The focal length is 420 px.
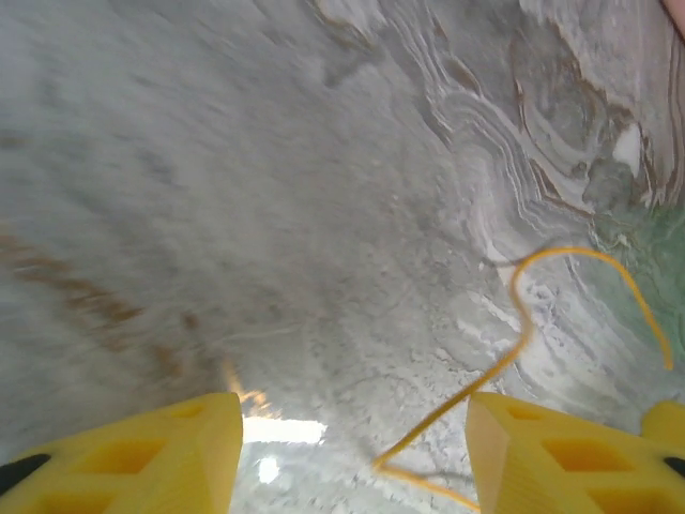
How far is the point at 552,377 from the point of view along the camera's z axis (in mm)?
165

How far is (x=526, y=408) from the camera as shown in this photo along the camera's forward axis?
0.266 ft

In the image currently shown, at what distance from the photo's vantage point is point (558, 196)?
0.485 feet

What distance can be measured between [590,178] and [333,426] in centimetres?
12.8

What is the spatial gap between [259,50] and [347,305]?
6.4 cm

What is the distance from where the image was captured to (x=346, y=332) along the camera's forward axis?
11.2cm

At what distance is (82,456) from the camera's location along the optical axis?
0.213 feet

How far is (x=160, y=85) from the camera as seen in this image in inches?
3.18

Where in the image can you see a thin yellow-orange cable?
(526,324)

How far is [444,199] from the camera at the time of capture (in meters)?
0.122

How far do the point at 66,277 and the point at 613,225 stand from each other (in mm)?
186

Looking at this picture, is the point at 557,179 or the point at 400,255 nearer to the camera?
the point at 400,255

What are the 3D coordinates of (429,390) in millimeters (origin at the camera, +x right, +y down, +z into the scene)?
(26, 42, 131)

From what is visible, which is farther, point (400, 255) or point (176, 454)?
point (400, 255)

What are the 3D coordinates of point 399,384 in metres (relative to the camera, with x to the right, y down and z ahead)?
(0.015, 0.038, 0.125)

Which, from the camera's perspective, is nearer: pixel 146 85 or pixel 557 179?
pixel 146 85

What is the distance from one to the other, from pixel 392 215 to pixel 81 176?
7.1 centimetres

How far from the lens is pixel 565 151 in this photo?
0.478 feet
